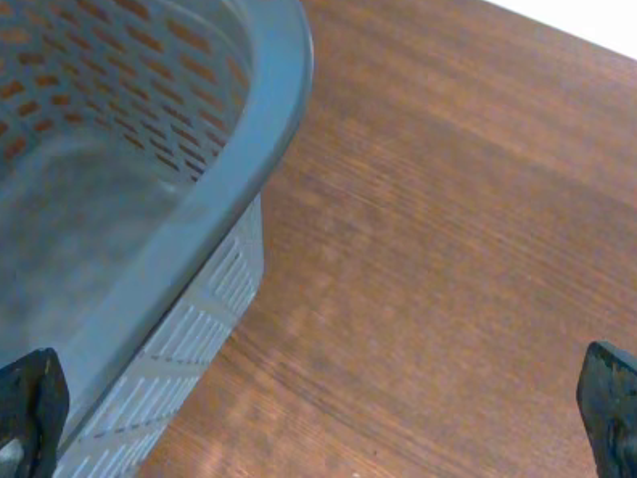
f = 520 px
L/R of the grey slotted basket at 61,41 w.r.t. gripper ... left
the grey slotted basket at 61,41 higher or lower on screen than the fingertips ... higher
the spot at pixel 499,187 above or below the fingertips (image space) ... above
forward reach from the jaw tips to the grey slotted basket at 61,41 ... 11 in
